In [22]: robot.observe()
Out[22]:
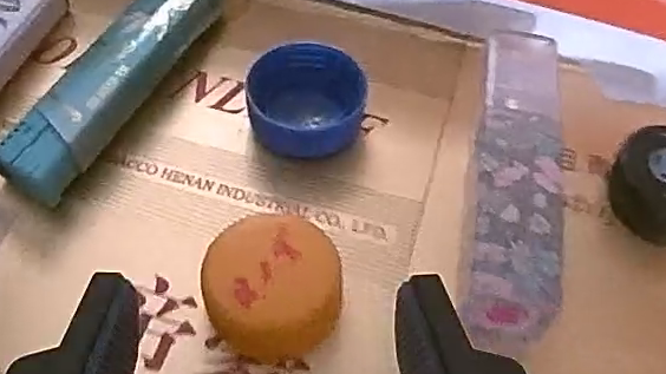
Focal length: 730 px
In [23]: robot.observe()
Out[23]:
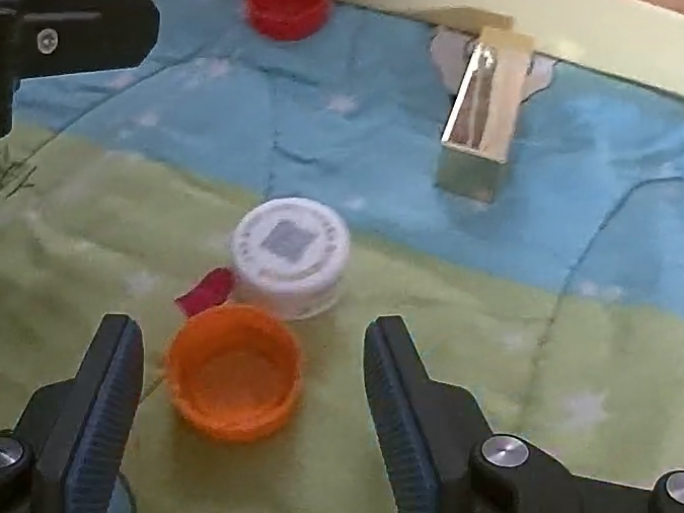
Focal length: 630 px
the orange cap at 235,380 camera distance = 135 mm
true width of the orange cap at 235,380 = 31 mm
